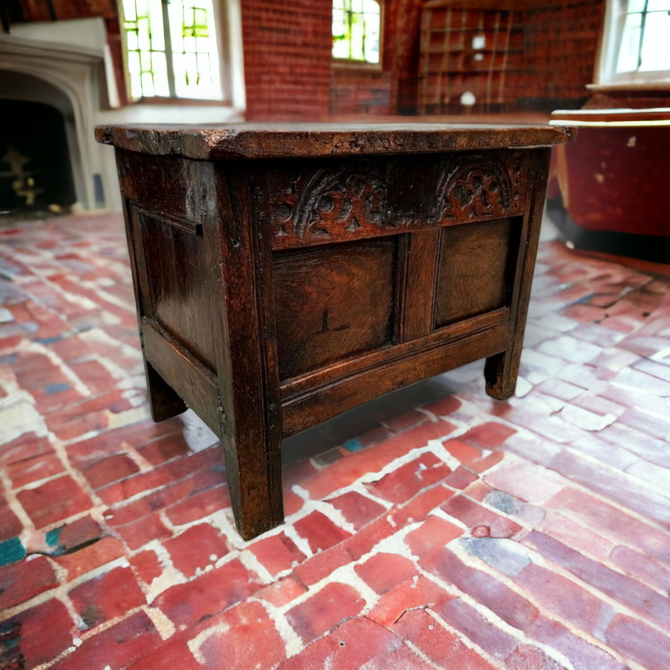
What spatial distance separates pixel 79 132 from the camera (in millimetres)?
5973

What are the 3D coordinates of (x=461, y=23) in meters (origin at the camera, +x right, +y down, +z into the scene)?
(1.40, -3.44, 6.00)

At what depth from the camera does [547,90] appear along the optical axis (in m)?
5.28

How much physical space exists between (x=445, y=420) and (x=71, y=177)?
18.6 feet

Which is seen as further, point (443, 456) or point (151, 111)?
point (151, 111)

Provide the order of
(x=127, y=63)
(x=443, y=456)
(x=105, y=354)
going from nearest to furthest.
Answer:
(x=443, y=456) < (x=105, y=354) < (x=127, y=63)

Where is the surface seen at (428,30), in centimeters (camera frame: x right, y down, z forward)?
(107, -348, 620)

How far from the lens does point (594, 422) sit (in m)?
1.95

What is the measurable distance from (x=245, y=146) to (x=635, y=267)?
3.73m

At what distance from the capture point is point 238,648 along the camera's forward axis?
110 cm

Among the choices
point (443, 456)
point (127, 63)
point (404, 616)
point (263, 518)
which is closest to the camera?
point (404, 616)

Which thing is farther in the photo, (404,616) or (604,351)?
(604,351)

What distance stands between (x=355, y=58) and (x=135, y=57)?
2.44 metres

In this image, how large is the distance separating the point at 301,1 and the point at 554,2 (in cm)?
253

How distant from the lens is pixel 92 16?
520 cm

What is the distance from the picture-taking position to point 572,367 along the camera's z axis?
2402 mm

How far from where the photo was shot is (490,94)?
19.6 ft

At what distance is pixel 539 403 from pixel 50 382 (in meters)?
1.99

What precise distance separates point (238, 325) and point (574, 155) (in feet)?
13.2

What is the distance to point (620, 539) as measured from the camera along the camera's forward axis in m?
1.40

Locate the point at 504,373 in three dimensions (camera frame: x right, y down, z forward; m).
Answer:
(0.64, 0.15, 2.05)

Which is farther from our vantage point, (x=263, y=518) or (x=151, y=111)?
(x=151, y=111)

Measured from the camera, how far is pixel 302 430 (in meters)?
1.43
